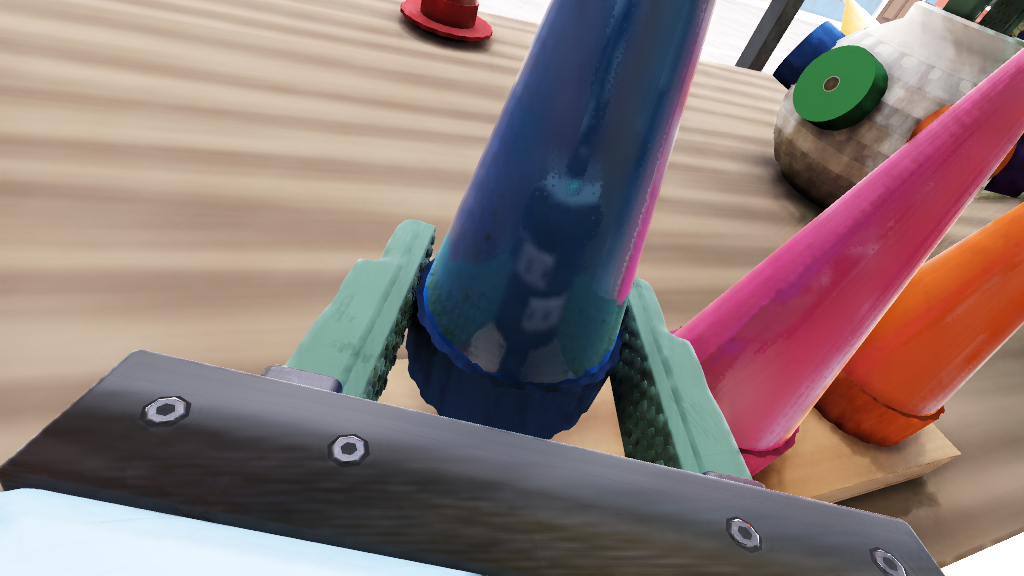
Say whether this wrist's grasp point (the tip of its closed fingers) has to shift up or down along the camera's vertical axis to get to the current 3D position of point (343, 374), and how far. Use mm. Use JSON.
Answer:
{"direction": "down", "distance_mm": 18}

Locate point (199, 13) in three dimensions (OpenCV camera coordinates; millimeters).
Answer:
(-251, -221, 392)

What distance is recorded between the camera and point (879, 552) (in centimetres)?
6.5

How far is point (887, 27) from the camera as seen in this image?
40.3 cm

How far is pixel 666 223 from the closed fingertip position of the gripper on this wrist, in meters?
0.237

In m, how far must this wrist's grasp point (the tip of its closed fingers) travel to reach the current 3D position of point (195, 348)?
0.132

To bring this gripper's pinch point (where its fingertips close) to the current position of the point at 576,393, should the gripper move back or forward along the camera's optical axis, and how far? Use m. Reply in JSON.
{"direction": "back", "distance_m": 0.036}

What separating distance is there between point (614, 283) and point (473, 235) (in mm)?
32

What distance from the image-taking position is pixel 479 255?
10.3 cm

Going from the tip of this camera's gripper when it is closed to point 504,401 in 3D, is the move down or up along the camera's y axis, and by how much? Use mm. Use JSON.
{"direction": "down", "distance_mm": 30}

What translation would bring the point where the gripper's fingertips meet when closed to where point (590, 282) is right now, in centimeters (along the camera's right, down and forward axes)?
(1.3, 0.2, -5.2)

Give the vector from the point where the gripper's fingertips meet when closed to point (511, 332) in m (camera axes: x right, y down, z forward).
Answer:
(-0.003, 0.013, -0.046)

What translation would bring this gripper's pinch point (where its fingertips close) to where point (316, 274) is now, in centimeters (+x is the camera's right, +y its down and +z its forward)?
(-9.5, -0.3, 7.8)

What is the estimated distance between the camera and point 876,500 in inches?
8.91

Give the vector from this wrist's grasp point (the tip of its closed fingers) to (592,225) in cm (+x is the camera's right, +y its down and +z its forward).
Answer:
(1.2, -0.8, -6.0)

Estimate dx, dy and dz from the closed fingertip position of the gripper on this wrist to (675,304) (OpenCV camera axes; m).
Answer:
(0.094, 0.013, 0.138)

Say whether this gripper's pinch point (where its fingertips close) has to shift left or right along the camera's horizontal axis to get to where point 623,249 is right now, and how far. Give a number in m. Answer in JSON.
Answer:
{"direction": "right", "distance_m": 0.020}

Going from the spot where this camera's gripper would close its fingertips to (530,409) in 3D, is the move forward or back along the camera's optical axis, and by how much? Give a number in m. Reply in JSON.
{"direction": "back", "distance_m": 0.036}

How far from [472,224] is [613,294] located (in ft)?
0.112

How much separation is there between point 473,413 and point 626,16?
0.090 meters
